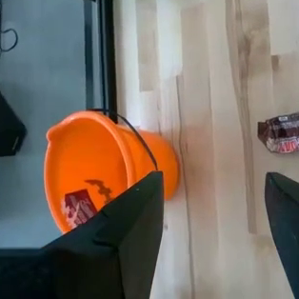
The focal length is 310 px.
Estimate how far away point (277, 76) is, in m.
0.376
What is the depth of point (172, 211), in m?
0.466
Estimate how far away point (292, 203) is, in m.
0.083
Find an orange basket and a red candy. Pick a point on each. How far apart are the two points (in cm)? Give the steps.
Orange basket: at (108, 167), depth ≈ 48.4 cm
Red candy: at (78, 208), depth ≈ 42.9 cm
Difference across the image ≈ 6.0 cm
Depth difference = 48.4 − 42.9 = 5.5 cm
Total distance = √(difference across the image² + depth difference²) = √(6.0² + 5.5²) = 8.1 cm
